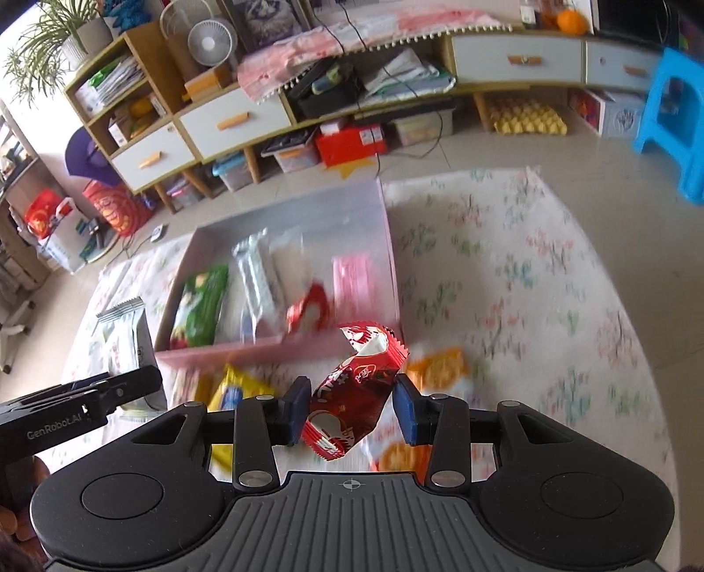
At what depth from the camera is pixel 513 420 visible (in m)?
0.08

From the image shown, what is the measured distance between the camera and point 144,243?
3.888ft

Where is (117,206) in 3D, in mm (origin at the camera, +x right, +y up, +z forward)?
(-1077, 448, 1175)

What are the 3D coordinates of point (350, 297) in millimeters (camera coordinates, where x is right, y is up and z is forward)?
(-3, 6, 283)

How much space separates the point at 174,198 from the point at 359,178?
806mm

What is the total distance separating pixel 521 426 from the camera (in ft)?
0.24

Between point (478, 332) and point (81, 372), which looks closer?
point (478, 332)

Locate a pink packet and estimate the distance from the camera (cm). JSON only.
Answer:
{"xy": [354, 282], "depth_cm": 29.1}

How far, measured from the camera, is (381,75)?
2.685ft

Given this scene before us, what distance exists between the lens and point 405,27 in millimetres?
682

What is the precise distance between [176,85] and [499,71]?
41.92 inches

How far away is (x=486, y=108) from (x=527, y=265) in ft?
3.00

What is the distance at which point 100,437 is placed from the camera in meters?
0.30

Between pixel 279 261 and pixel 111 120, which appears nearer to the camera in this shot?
pixel 279 261

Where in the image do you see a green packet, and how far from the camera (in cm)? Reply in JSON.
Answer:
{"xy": [200, 305], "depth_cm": 30.4}

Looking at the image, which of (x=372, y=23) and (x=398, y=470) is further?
(x=372, y=23)

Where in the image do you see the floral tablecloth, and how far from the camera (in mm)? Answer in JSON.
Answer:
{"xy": [528, 285], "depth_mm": 270}

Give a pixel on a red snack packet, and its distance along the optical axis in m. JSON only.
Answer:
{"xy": [353, 387], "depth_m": 0.124}

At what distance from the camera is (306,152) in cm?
104.1

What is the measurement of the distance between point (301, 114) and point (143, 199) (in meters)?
0.87

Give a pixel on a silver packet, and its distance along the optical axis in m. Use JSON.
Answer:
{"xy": [259, 282], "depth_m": 0.304}

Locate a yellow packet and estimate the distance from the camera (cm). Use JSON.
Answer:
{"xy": [233, 392], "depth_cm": 26.4}

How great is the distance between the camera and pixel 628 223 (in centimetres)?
61.4
